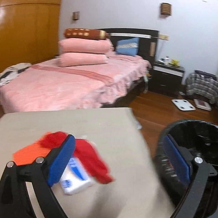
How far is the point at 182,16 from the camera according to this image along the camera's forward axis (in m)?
1.248

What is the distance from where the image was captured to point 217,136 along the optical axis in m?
0.301

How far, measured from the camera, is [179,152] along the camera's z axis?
0.249 ft

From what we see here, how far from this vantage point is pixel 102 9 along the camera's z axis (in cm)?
190.9

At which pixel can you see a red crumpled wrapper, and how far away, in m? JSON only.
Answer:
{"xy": [91, 159], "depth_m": 0.223}

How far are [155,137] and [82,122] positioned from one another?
821 mm

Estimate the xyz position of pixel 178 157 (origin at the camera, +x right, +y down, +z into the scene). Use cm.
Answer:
(5.2, 3.8, 7.3)

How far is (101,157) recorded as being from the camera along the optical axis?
27.5cm

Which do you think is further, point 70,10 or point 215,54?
point 70,10

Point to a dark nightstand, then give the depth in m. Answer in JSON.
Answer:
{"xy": [168, 74], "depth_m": 1.552}

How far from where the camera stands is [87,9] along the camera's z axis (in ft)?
6.767

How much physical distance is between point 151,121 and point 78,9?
3.131 metres

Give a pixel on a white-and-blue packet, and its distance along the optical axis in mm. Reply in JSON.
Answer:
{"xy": [76, 180], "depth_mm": 183}

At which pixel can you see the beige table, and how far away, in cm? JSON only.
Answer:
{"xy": [80, 124], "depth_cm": 37.7}

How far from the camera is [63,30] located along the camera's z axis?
2.695m

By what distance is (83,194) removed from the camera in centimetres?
19.0

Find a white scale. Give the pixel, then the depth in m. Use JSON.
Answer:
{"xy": [183, 105], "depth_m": 1.456}

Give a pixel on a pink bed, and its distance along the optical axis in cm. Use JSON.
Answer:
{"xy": [64, 82], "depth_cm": 84.0}

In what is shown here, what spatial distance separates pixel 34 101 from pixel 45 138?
452 mm

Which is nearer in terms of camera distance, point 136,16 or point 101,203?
point 101,203

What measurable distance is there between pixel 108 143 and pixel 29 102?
1.767 ft

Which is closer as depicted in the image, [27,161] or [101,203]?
[101,203]

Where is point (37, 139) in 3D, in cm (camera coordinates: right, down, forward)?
(-22.0, 9.5, 30.6)
